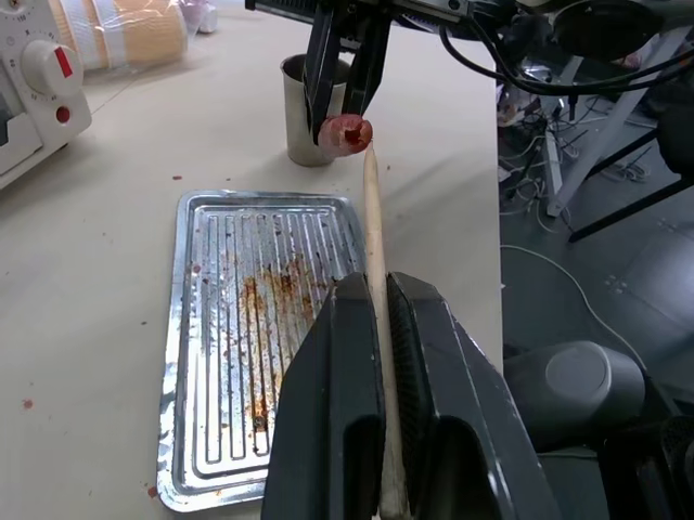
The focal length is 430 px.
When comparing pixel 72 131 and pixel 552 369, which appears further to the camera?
pixel 552 369

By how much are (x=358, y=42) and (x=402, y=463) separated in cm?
22.8

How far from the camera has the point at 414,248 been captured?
336mm

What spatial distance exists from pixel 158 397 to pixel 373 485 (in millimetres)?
194

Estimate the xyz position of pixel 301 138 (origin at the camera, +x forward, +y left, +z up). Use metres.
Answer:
(0.362, 0.036, 0.105)

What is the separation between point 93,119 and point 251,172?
164 mm

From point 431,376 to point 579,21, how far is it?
31.6cm

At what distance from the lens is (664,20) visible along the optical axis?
274 millimetres

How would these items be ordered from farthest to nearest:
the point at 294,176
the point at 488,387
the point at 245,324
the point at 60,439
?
the point at 294,176
the point at 245,324
the point at 60,439
the point at 488,387

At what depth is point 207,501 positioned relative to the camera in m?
0.189

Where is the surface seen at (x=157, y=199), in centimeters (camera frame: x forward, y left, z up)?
(32.8, 14.4, 4.8)

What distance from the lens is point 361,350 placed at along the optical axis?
68mm

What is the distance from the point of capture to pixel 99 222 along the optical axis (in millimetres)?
305

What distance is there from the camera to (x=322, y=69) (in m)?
0.238

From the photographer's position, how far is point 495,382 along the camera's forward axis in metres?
0.065

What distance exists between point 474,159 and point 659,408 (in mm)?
294

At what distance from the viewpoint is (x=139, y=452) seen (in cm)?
20.5

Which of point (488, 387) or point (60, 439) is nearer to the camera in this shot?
point (488, 387)

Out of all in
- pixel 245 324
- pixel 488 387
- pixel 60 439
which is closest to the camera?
pixel 488 387

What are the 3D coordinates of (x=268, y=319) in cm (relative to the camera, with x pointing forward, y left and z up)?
(26.2, 4.7, -3.6)

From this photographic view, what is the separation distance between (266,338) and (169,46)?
376 mm

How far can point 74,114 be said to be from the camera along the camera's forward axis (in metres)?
0.327
